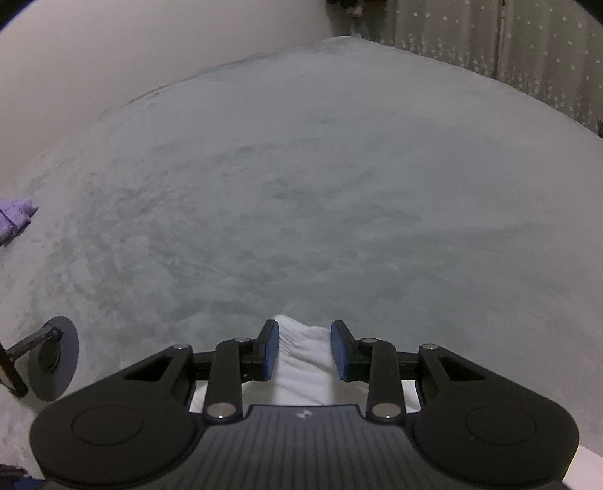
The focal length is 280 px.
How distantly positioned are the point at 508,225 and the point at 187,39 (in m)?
1.702

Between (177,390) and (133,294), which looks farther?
(133,294)

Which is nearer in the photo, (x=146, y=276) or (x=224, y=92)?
(x=146, y=276)

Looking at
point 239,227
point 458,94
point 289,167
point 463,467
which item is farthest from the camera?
point 458,94

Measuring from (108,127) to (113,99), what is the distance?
0.816 m

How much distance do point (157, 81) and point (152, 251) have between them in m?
1.461

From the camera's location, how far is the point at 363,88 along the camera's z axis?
0.503 metres

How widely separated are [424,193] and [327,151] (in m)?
0.129

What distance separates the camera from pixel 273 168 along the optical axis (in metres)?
0.304

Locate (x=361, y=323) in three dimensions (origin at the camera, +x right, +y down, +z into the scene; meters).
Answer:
(0.039, 0.041, 0.180)

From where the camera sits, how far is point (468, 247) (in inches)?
8.45

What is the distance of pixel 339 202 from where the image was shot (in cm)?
25.9

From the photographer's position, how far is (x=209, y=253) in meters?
0.229

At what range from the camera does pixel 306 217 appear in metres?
0.249

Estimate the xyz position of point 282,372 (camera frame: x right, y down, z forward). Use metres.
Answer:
(-0.011, 0.059, 0.140)

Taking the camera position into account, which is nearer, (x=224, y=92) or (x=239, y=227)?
(x=239, y=227)

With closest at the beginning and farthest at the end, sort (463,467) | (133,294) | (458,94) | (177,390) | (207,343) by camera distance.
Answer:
(463,467) < (177,390) < (207,343) < (133,294) < (458,94)

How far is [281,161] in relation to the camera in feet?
1.028

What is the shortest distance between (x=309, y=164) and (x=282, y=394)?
0.249 meters

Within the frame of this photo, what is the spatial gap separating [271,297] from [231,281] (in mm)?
35

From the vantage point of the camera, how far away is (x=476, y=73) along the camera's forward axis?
2.515 feet

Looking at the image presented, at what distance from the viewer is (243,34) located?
51.79 inches

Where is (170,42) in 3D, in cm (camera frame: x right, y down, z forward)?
(-71.1, -117.5, 104.1)
